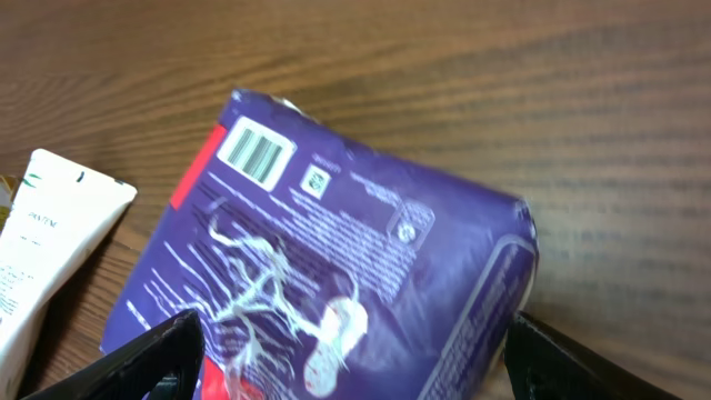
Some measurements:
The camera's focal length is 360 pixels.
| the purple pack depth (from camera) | 105 millimetres. |
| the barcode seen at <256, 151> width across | 19 millimetres. |
